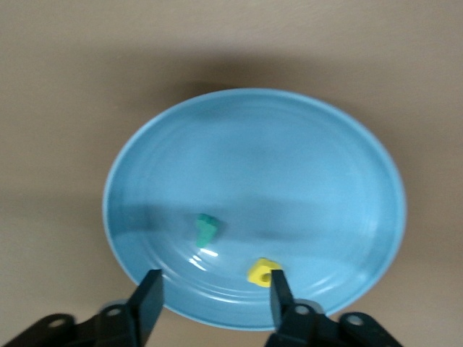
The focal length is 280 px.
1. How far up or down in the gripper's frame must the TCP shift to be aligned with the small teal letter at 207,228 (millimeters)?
20 millimeters up
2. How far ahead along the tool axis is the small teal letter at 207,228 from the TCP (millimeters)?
43 millimeters
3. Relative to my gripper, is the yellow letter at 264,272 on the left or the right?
right
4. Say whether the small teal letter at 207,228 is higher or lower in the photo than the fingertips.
higher
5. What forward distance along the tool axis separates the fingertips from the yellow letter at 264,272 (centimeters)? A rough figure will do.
6 centimeters
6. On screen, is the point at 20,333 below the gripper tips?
yes
